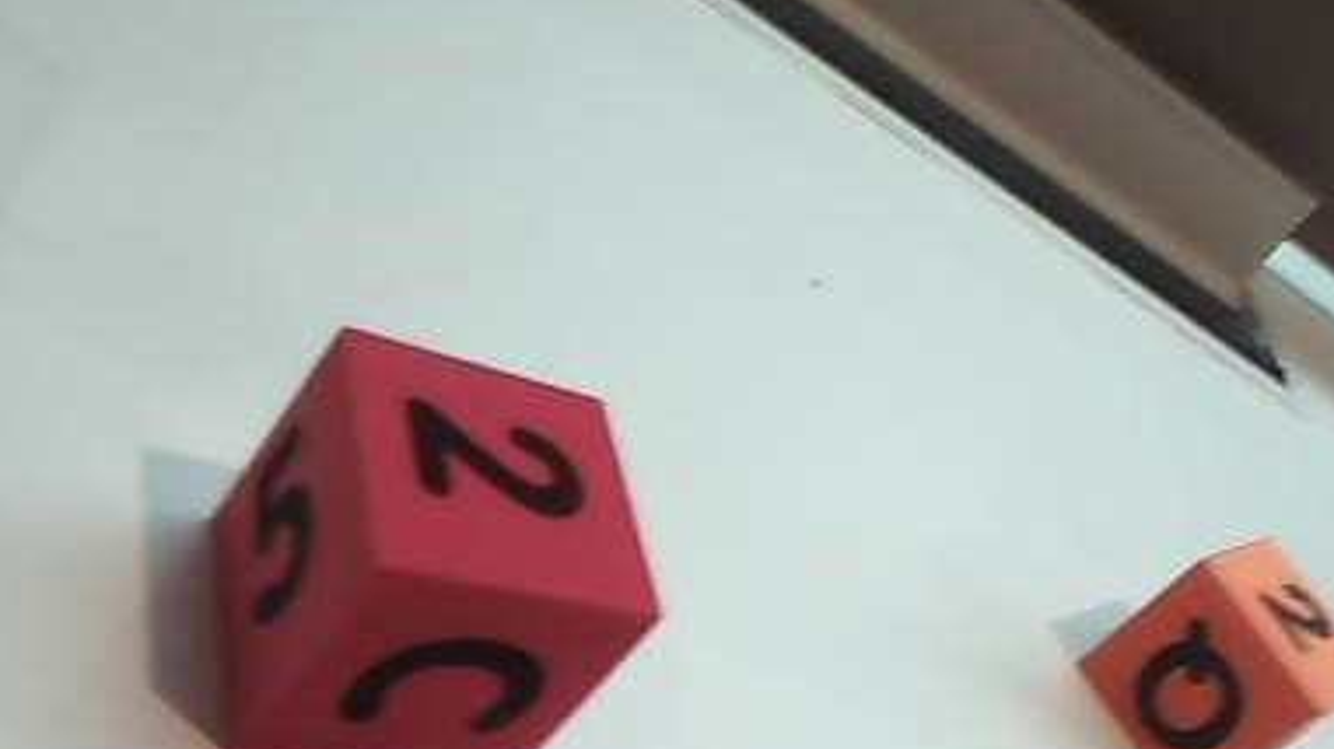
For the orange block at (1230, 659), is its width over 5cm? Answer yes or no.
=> yes
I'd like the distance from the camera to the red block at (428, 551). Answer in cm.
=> 23.7cm
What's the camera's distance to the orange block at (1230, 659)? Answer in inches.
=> 16.6in
